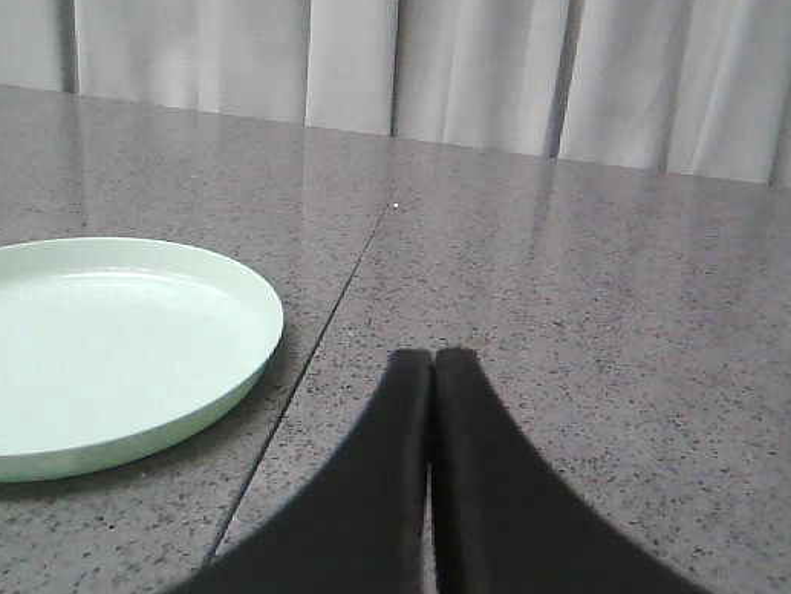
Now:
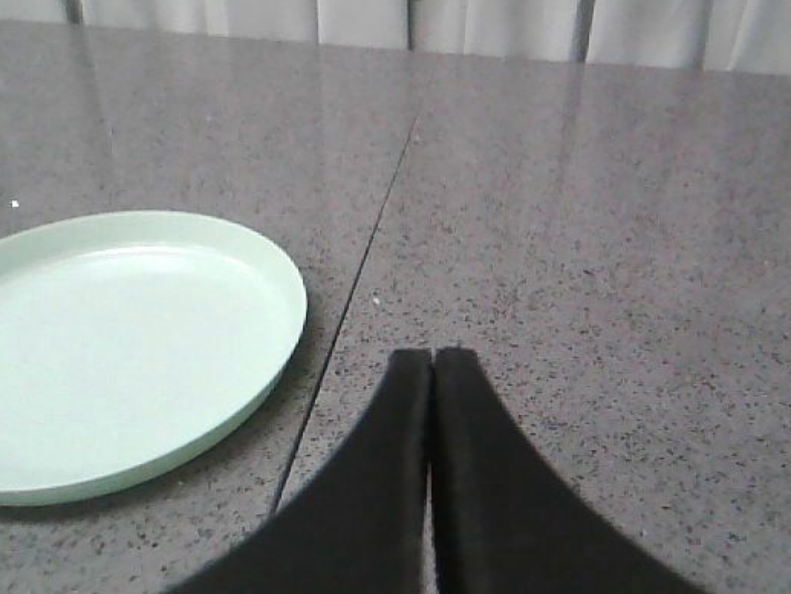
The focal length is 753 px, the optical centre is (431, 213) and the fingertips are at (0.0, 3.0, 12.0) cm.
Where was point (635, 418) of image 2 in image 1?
[602, 446]
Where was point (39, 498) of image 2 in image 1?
out of view
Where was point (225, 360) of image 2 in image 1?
[196, 371]
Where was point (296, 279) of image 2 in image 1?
[273, 302]
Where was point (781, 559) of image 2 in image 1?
[746, 572]
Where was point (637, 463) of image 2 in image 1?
[604, 483]
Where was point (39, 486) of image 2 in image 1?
out of view
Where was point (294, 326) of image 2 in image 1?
[269, 343]
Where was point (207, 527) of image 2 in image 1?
[168, 514]
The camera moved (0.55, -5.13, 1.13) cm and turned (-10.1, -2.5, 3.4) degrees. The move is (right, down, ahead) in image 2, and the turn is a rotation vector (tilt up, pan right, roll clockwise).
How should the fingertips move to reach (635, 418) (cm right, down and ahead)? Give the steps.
In image 1: (602, 446)
Lens distortion: small
With the camera's turn undone = (602, 446) rotated by (10.1, 2.5, -3.4) degrees = (639, 297)
Parallax in y = 297 − 418 = -121 px
Pixels from centre = 297 − 213 = 84 px
Depth = (focal length × move down − pixels from centre × move ahead) / parallax = (753 × (-5.13) − 84 × 1.13) / (-121) = (-3862.89 − 94.92) / (-121) = -3957.81 / (-121) = 32.7 cm
Right of the camera = (x − centre x) × depth / focal length = (635 − 431) × 32.7 / 753 = 8.9 cm
Down from the camera = (y − centre y) × depth / focal length = (418 − 213) × 32.7 / 753 = 8.9 cm
Offset = (right, down, depth) − fingertips = (8.9, 8.9, 32.7) − (0.0, 3.0, 12.0) = (8.9, 5.9, 20.7) cm
Between the fingers? no
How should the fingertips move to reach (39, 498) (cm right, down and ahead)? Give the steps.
In image 1: out of view, so can't triangulate
Estimated depth ≈ 26.7 cm
Right of the camera ≈ -13.7 cm
Down from the camera ≈ 10.0 cm
Offset = (right, down, depth) − fingertips = (-13.7, 10.0, 26.7) − (0.0, 3.0, 12.0) = (-13.7, 7.0, 14.7) cm
Between the fingers? no
